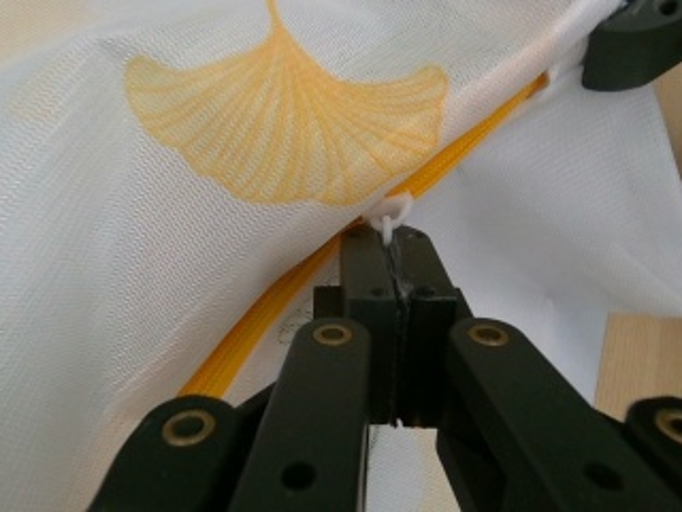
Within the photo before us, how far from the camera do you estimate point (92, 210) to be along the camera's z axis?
0.345ft

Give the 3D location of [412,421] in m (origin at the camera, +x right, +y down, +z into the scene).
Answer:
(0.013, 0.030, 0.085)

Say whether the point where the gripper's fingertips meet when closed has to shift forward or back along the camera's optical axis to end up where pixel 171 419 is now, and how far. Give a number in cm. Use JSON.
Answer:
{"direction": "back", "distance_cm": 5.4}

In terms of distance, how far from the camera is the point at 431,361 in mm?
81

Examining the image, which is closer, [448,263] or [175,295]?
[175,295]

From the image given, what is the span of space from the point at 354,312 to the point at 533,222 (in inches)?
4.18

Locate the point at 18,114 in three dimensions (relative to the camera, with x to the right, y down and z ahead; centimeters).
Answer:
(-7.4, -3.2, 10.4)

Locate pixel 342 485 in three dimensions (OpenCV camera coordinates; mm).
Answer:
(0, 23, 46)

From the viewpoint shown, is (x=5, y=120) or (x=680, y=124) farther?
(x=680, y=124)

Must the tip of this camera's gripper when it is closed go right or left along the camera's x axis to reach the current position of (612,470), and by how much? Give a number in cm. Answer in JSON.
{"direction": "right", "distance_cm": 1.9}

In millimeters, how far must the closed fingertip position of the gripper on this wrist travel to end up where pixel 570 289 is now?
93

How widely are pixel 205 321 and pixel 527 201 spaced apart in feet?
0.379

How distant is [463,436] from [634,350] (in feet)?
0.539

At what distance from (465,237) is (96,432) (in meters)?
0.120

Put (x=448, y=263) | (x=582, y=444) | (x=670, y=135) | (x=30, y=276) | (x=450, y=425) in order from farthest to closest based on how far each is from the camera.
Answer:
(x=670, y=135)
(x=448, y=263)
(x=30, y=276)
(x=450, y=425)
(x=582, y=444)

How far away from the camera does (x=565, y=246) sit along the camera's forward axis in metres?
0.162

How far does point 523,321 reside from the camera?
0.156 metres

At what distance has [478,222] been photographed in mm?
160

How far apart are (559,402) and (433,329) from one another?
0.026 m

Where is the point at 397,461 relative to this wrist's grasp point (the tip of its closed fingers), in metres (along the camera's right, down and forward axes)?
(0.006, 0.052, 0.009)

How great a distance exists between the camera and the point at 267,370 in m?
0.107

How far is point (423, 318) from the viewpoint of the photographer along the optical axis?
7.9 centimetres

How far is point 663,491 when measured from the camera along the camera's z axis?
4.5 centimetres

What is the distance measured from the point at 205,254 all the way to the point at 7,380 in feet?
0.154

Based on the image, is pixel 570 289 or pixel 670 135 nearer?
pixel 570 289

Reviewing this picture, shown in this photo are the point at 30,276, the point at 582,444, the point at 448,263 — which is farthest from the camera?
the point at 448,263

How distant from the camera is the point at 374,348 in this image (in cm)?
8.0
